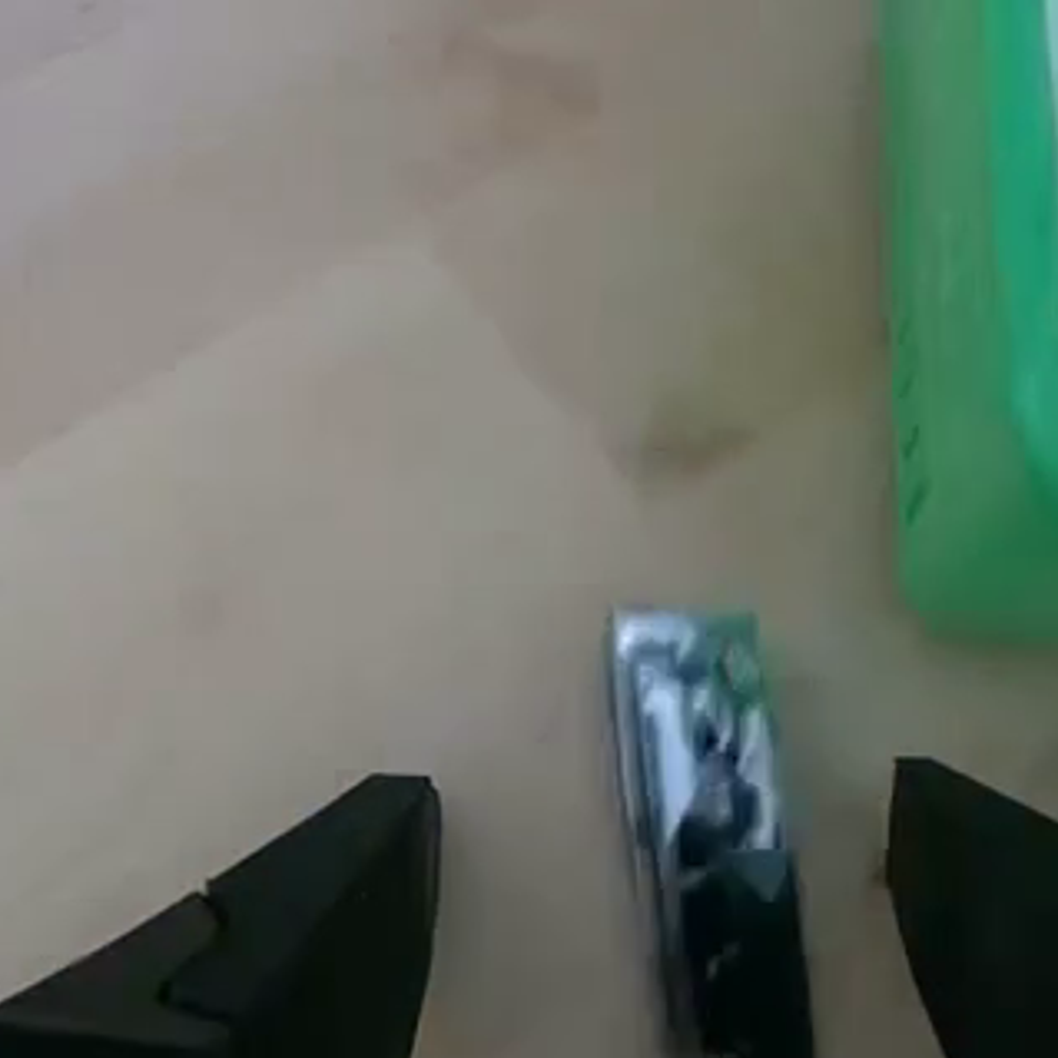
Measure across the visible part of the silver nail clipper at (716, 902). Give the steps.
Physical span ≈ 1.4 cm
Edges: (652, 912), (796, 891)
Apparent span = √((796 − 652)² + (912 − 891)²) = 146 px
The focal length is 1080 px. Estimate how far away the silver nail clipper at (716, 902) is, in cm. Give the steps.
Depth = focal length × physical span / apparent span = 1080 × 1.4 / 146 = 10.4 cm
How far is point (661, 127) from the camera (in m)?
0.13
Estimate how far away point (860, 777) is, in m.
0.11
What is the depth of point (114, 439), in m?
0.11
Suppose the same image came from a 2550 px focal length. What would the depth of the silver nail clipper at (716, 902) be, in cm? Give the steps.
Depth = focal length × physical span / apparent span = 2550 × 1.4 / 146 = 24.5 cm
